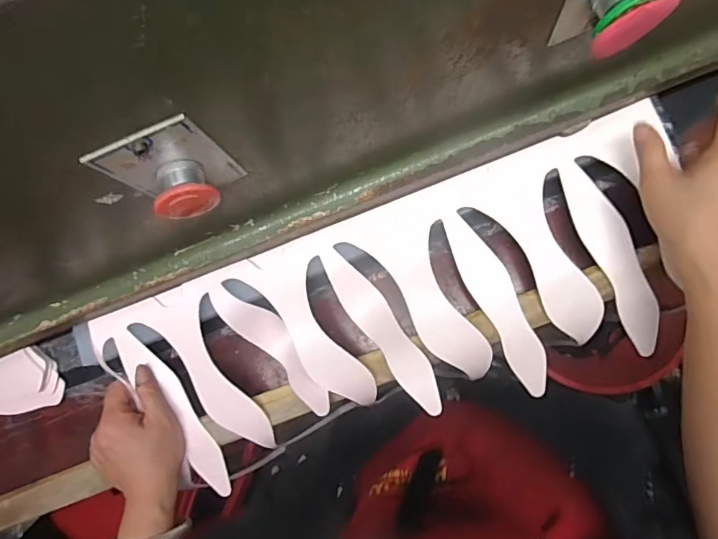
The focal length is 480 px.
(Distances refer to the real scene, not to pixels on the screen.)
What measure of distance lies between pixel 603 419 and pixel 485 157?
3.382 feet

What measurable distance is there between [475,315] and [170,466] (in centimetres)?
30.7

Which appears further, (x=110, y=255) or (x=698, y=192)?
(x=110, y=255)

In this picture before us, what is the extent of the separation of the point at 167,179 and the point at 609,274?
364 mm

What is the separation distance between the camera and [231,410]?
1.467ft

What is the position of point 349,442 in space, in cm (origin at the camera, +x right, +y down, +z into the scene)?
(-2.6, 46.1, 127.4)

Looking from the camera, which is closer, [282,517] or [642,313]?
[642,313]

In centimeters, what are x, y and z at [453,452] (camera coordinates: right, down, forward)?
(12.0, 23.4, 61.2)

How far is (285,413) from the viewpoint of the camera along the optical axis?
450 millimetres

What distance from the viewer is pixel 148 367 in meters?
0.45

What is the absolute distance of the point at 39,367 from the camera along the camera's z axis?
48.0 centimetres

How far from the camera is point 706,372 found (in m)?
0.34

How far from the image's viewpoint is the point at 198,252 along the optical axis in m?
0.42

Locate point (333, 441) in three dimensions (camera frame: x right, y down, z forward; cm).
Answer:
(-7.1, 46.4, 128.8)

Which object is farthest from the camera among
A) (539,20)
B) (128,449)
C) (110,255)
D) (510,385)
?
(510,385)

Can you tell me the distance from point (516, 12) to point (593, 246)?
0.772 ft

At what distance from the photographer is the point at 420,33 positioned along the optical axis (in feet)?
0.80

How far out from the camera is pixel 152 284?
0.43 metres

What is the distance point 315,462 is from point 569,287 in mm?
1042

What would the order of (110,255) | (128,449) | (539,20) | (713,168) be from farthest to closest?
(110,255) → (128,449) → (713,168) → (539,20)

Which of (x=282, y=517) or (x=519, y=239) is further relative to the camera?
(x=282, y=517)

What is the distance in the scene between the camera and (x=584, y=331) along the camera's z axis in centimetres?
43.2

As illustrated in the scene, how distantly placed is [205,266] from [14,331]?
0.634ft
